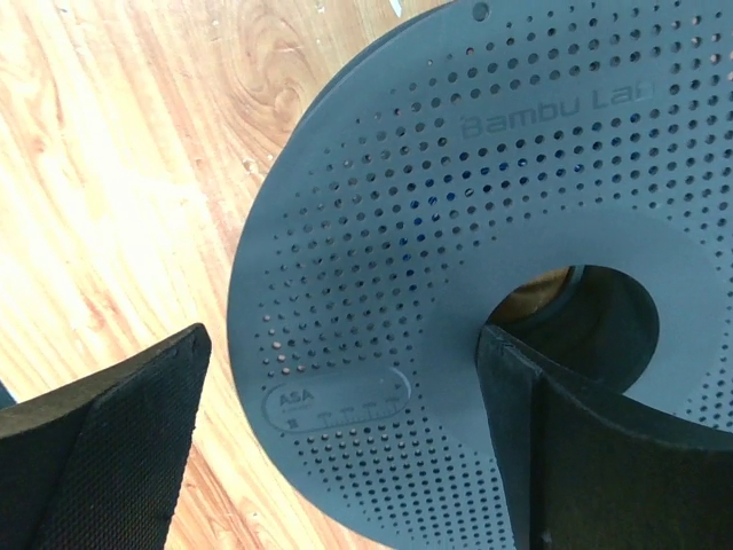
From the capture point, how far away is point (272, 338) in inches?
5.49

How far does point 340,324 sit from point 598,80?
0.09m

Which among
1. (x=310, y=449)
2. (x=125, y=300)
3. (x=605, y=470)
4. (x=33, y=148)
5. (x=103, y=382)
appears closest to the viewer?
(x=605, y=470)

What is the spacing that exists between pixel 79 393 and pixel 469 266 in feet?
0.31

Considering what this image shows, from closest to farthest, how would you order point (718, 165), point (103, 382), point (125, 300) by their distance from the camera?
point (103, 382) → point (718, 165) → point (125, 300)

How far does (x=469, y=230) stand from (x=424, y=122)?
3.0 cm

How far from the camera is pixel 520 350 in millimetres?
119

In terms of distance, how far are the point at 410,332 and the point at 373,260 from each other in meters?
0.03

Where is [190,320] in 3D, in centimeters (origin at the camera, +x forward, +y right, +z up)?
(21.2, -7.6, -2.0)

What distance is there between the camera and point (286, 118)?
178 mm

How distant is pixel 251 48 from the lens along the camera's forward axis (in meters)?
0.17

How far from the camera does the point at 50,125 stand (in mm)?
176

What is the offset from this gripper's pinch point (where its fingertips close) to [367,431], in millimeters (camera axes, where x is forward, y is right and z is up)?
(7, 7, -31)

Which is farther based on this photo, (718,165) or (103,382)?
(718,165)

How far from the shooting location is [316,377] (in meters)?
0.15

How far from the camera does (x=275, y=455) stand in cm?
15.9

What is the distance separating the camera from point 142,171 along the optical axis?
184 millimetres

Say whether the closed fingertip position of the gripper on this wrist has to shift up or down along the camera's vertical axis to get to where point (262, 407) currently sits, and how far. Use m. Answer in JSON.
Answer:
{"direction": "down", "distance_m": 0.022}

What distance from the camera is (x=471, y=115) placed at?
0.12 metres

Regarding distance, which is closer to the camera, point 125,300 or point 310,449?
point 310,449

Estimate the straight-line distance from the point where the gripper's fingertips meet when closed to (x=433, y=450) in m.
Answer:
0.05

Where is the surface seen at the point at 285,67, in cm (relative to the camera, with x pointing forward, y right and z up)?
(17.0, -2.8, 7.2)

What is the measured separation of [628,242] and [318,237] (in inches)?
3.23

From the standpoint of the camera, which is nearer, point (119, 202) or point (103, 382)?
point (103, 382)

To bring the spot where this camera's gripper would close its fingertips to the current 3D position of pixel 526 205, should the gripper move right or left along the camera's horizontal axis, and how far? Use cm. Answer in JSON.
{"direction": "right", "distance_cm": 4.7}

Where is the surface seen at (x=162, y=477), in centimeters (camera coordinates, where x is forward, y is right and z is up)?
(11.3, -4.7, -4.6)

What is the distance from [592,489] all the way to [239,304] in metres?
0.09
